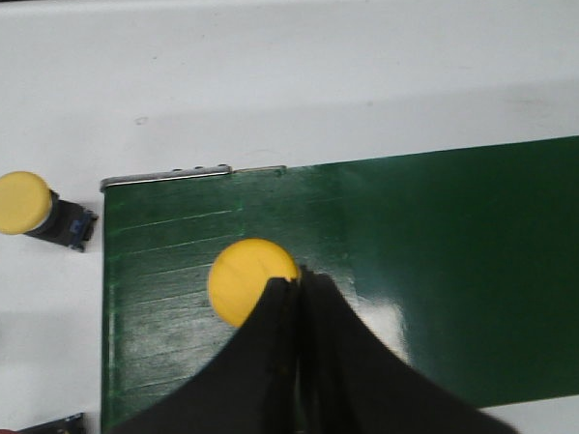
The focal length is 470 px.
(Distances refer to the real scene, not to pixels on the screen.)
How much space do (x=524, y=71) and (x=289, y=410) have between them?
0.389 metres

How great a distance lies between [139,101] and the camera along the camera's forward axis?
379mm

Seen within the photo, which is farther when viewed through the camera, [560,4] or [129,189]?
[560,4]

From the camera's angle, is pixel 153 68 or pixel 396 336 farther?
pixel 153 68

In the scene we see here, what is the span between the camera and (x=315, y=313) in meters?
0.097

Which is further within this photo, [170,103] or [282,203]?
[170,103]

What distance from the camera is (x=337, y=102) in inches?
14.91

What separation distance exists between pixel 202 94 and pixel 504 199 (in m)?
0.238

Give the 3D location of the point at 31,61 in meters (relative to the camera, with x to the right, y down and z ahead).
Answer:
(-0.210, -0.127, 0.388)

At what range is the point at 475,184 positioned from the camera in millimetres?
288

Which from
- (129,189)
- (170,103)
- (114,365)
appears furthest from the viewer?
(170,103)

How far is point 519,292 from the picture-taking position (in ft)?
0.896

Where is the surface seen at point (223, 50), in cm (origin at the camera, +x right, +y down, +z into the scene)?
(-5.5, -13.8, 39.1)

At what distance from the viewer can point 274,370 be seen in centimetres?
7.6

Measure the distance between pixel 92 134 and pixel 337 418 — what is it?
354 millimetres

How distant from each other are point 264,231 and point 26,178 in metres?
0.144

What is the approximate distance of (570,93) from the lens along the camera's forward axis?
379mm

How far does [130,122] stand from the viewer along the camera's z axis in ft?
1.227

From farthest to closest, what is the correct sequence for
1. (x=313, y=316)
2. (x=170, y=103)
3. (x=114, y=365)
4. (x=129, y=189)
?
1. (x=170, y=103)
2. (x=129, y=189)
3. (x=114, y=365)
4. (x=313, y=316)

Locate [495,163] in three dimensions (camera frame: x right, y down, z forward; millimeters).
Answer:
(127, -33, 291)

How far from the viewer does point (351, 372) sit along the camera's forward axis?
0.074m

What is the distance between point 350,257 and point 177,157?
16.7cm

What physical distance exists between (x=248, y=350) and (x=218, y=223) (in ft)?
0.673
